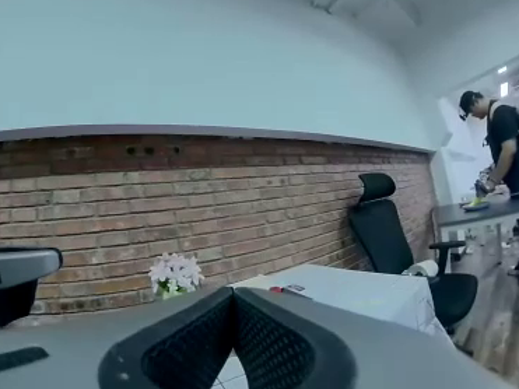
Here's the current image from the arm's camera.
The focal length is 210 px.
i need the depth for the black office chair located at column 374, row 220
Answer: ~46.9 inches
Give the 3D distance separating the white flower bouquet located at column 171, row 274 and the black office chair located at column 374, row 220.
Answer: ~48.7 inches
